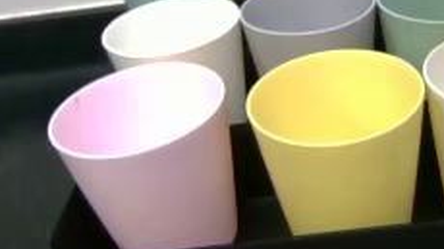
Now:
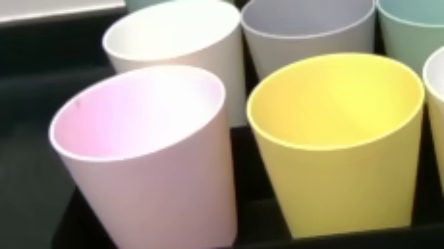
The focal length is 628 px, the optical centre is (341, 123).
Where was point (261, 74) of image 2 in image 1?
[261, 70]
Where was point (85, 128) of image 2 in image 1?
[85, 125]
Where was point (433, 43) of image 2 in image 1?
[433, 39]
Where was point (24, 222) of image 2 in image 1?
[23, 220]
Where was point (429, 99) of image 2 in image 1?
[429, 95]
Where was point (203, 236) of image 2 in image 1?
[203, 233]
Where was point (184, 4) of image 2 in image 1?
[183, 1]
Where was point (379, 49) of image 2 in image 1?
[379, 45]
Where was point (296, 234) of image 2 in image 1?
[296, 231]
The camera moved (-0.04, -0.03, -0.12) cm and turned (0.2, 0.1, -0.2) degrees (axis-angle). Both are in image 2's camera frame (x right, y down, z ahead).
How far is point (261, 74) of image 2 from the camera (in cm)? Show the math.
Match in image 1: (261, 70)
Lens distortion: small
Corrected for the turn = (261, 70) rotated by (-0.2, -0.1, 0.2) degrees = (260, 72)
Disparity in y = 72 - 74 = -2 px, too small to triangulate
Estimated depth ≈ 36.5 cm
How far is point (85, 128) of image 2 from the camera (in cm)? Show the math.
Match in image 1: (85, 125)
Lens distortion: small
Corrected for the turn = (85, 125) rotated by (-0.2, -0.1, 0.2) degrees = (84, 126)
Disparity in y = 126 - 128 = -2 px, too small to triangulate
Estimated depth ≈ 28.5 cm
